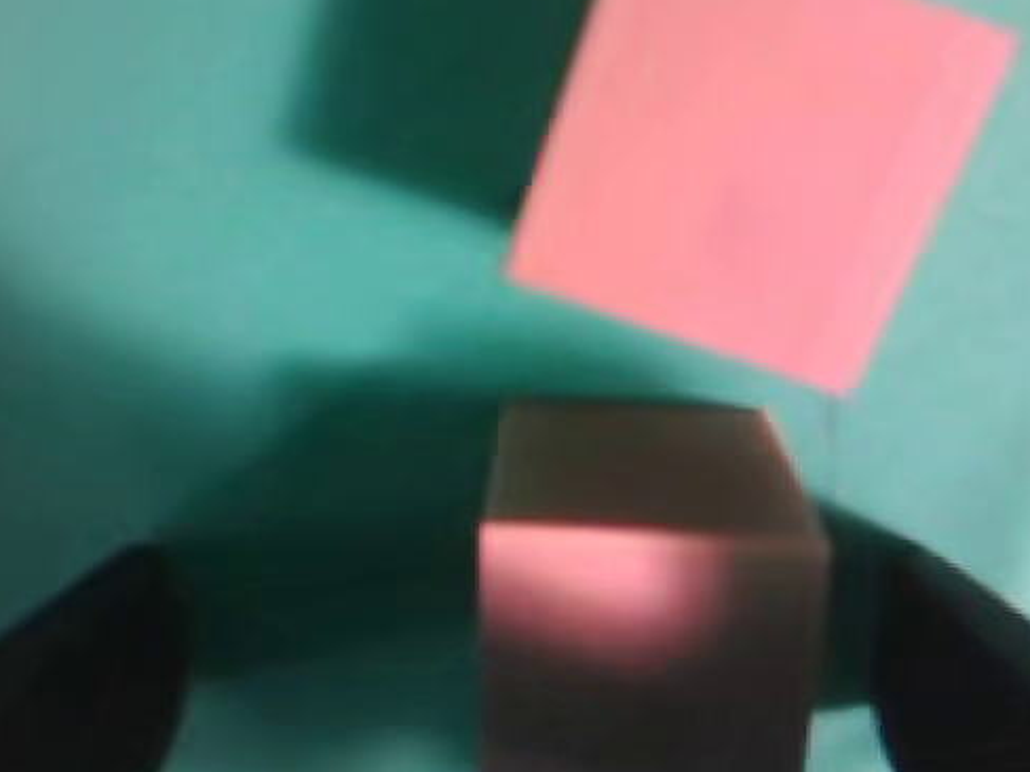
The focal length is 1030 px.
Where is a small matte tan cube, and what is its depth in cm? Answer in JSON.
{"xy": [655, 553], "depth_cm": 8.8}
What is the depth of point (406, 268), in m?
0.111
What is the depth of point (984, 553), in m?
0.119
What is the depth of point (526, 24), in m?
0.103
